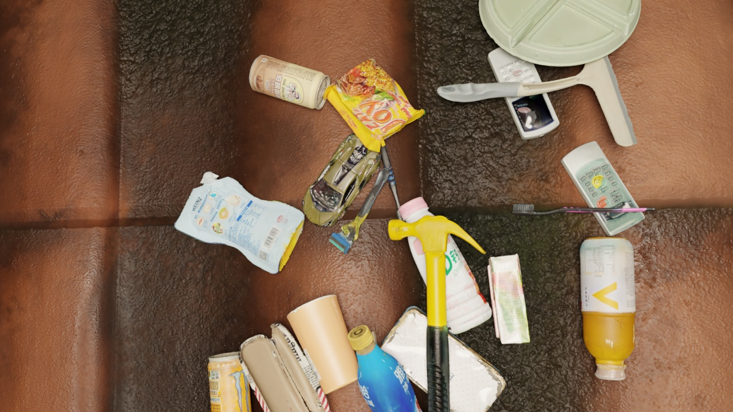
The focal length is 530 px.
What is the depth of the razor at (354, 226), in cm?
80.2
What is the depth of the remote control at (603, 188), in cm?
75.8
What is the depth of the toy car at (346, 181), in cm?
80.5
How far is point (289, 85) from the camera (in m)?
0.795
